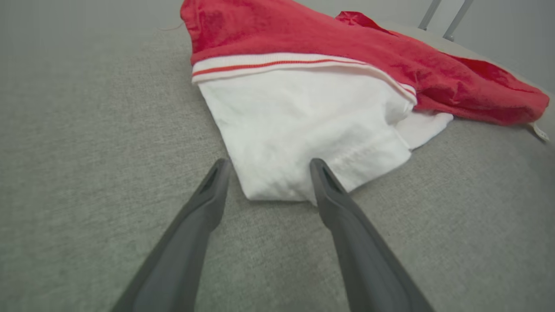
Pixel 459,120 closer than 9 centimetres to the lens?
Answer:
Nope.
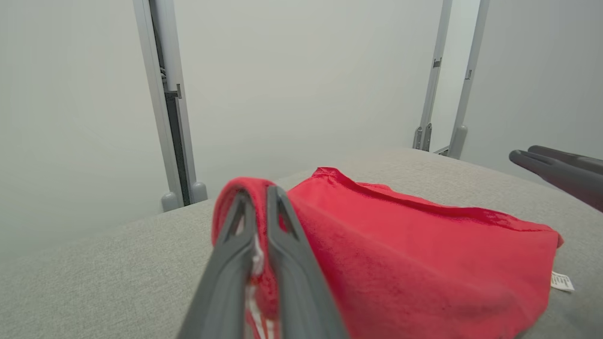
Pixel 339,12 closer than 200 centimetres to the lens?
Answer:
Yep.
